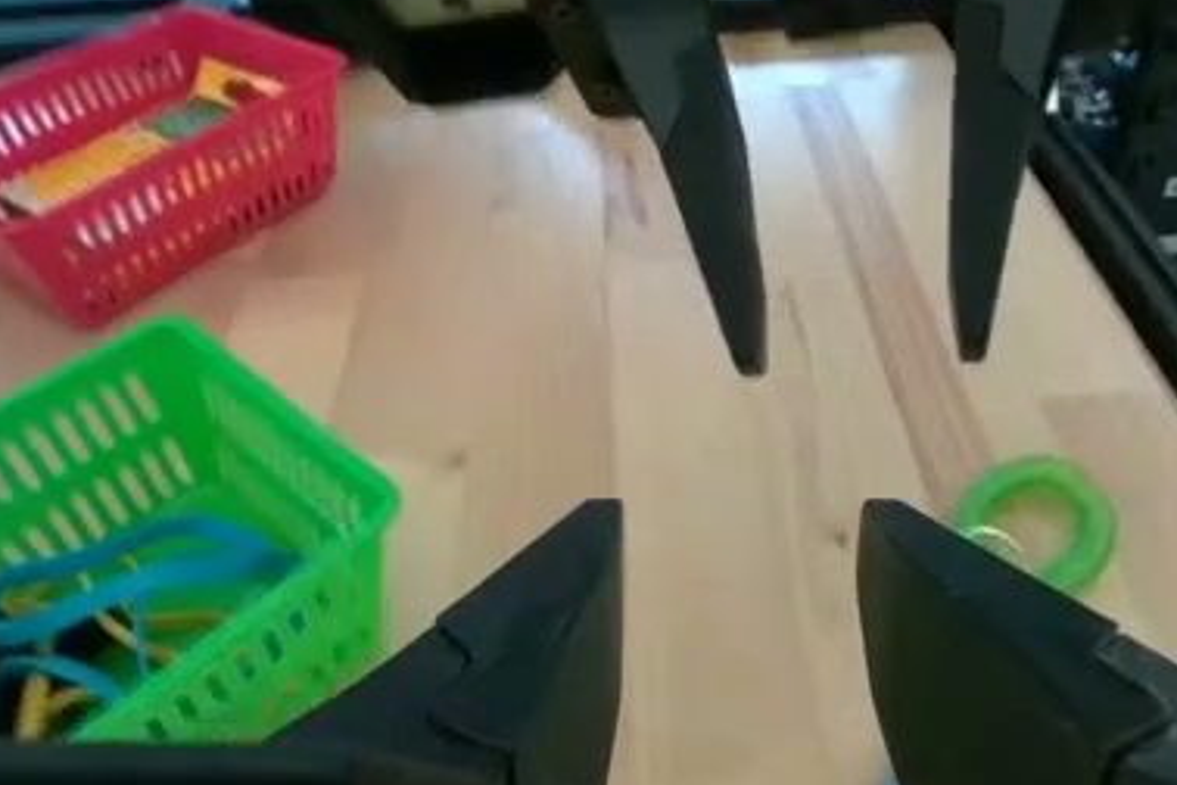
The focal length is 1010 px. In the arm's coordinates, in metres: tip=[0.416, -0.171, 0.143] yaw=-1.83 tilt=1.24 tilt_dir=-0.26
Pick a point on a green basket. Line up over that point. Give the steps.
Green basket: at (231, 475)
Spot straight below the gripper: below the picture
Error right in the picture ~ -0.138 m
Error up in the picture ~ 0.145 m
Picture right, in the arm's axes = (cos(yaw), sin(yaw)) = (cos(-1.83), sin(-1.83)) = (-0.256, -0.967)
Picture up, in the arm's axes = (-sin(yaw), cos(yaw)) = (0.967, -0.256)
Move = error right * picture right + error up * picture up = -0.138 * (-0.256, -0.967) + 0.145 * (0.967, -0.256) = (0.176, 0.096) m
New position = tip + move = (0.416, -0.171) + (0.176, 0.096) = (0.592, -0.075) m
Distance to move = sqrt(0.176**2 + 0.096**2) = 0.200 m
Lined up before the move (within 0.02 m)? 0.200 >= 0.02, so no
